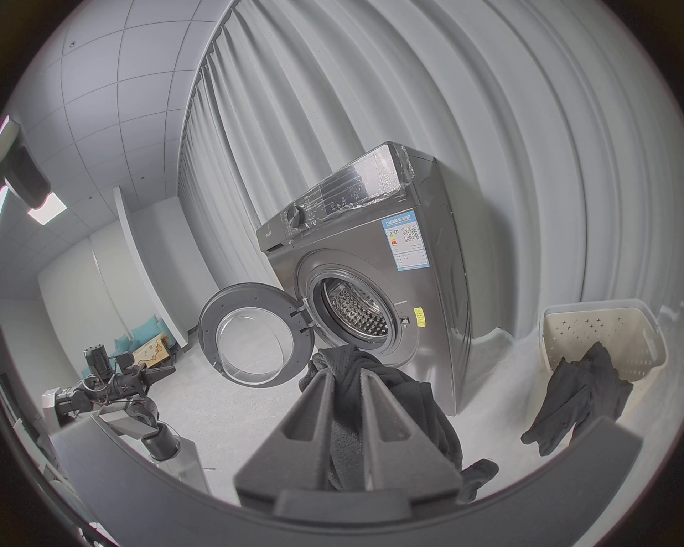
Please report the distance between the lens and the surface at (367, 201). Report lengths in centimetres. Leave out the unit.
33.6
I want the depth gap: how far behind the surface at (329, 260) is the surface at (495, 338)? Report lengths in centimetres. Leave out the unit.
22.0
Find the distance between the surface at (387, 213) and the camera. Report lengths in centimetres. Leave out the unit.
33.7
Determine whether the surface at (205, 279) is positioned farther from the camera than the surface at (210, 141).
yep
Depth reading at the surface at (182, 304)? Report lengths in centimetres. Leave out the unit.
306.0
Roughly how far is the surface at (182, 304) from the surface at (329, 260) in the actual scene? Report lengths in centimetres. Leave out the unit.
420.0
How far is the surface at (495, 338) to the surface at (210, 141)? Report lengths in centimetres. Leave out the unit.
270.2
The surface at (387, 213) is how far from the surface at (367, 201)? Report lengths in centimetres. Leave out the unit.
4.3
